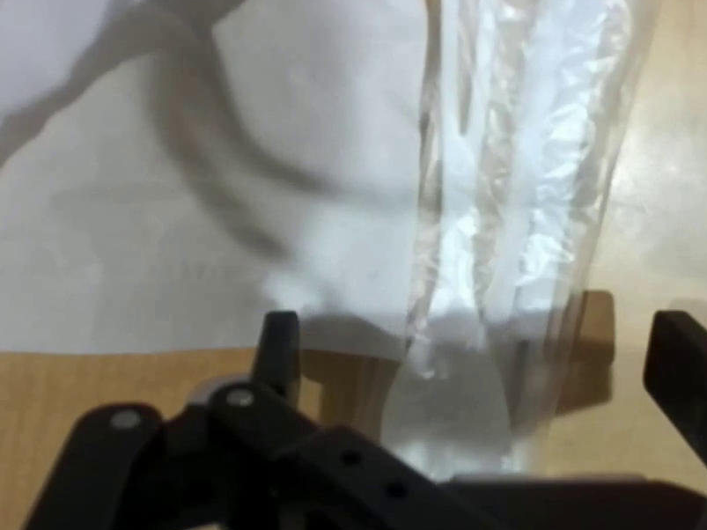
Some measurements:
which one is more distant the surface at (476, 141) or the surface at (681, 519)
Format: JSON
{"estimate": "surface at (476, 141)"}
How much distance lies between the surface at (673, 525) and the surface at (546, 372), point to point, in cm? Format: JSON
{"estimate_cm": 8.3}
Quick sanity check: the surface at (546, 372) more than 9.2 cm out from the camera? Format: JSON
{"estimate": true}
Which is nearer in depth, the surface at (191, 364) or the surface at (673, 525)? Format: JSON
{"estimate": "surface at (673, 525)"}
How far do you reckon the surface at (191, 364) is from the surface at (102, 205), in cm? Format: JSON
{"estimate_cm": 4.6}
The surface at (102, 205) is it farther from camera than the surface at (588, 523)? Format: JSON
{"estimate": true}
